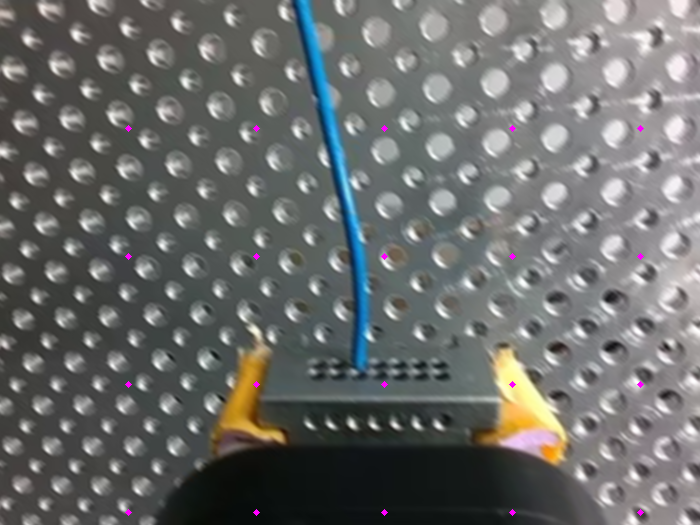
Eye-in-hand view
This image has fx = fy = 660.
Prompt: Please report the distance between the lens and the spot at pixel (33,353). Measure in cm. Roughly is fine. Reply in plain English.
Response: Around 29 cm.

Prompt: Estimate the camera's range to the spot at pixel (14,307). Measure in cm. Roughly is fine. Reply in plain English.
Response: About 29 cm from the camera.

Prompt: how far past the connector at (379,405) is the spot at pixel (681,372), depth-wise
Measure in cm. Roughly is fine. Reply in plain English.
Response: The spot at pixel (681,372) is farther by 13 cm.

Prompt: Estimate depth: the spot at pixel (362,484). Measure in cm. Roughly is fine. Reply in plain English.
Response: Maybe 8 cm.

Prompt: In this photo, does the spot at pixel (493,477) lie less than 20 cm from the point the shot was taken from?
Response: Yep.

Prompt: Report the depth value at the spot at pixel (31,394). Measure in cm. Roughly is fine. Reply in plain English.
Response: Approximately 30 cm.

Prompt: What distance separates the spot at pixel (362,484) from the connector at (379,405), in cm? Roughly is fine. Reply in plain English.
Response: Straight line: 3 cm.

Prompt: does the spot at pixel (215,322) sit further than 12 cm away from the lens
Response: Yep.

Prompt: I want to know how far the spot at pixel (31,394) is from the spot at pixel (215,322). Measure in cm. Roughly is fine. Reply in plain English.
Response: Looks like 10 cm.

